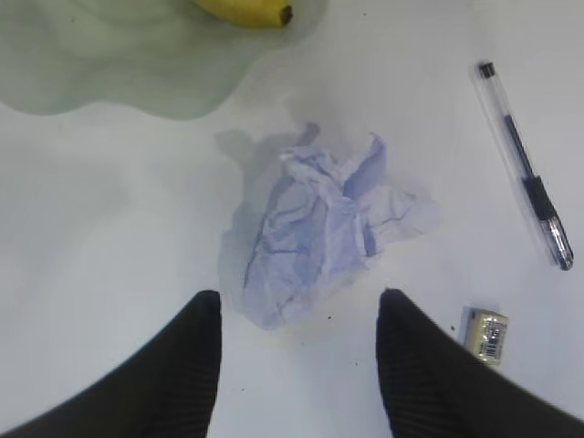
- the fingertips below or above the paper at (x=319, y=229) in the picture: below
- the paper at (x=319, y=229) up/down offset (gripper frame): down 22 millimeters
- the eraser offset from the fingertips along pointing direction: 145 millimeters
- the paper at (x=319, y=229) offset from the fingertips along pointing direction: 109 millimeters
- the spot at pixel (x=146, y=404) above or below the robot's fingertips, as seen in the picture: below
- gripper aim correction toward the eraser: right 122 millimeters and down 113 millimeters
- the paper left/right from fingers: right 11 millimeters
